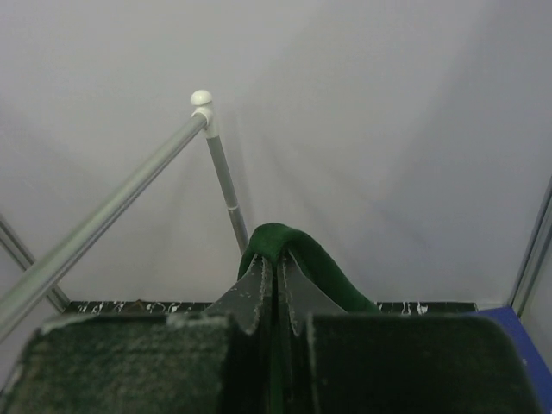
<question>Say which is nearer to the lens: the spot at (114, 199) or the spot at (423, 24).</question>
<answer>the spot at (114, 199)</answer>
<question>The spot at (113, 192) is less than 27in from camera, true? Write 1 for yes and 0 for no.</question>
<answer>1</answer>
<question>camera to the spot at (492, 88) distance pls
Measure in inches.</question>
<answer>Estimated at 20.2in.</answer>
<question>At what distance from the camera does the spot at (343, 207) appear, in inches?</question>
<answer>Its depth is about 26.7in.</answer>
